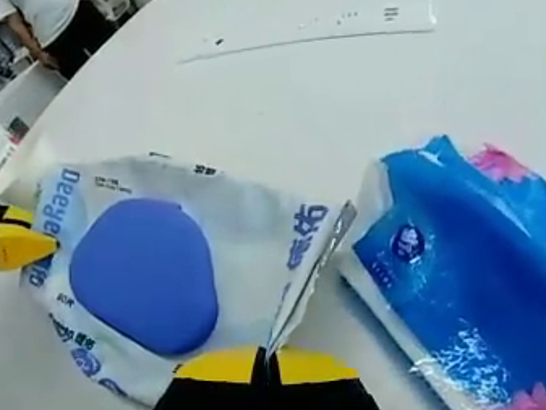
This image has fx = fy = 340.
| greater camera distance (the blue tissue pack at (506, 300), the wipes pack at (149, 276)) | the wipes pack |
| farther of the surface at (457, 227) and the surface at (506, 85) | the surface at (506, 85) |
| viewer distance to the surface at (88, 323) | 0.18 m |
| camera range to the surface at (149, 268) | 0.18 m |
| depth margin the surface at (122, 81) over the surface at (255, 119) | 0.20 m |
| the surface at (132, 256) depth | 0.18 m |
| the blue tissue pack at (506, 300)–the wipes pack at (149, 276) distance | 0.17 m |
